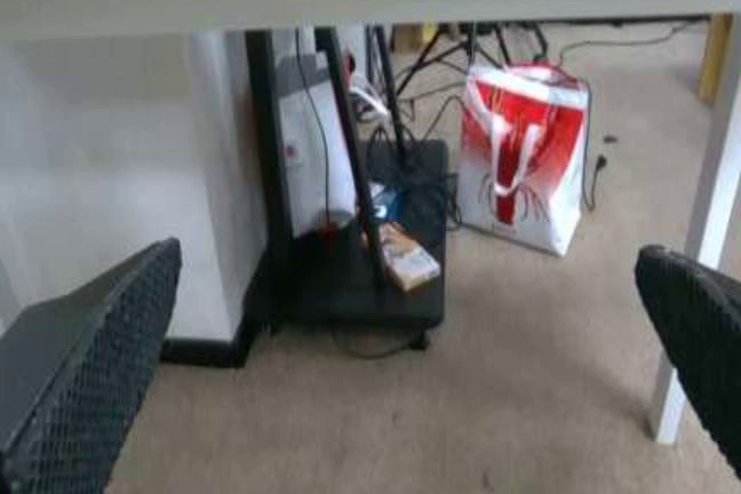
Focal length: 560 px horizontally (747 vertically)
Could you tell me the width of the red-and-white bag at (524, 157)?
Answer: Somewhere near 29.7 centimetres.
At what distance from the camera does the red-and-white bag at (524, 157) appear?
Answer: It's about 126.0 centimetres away.
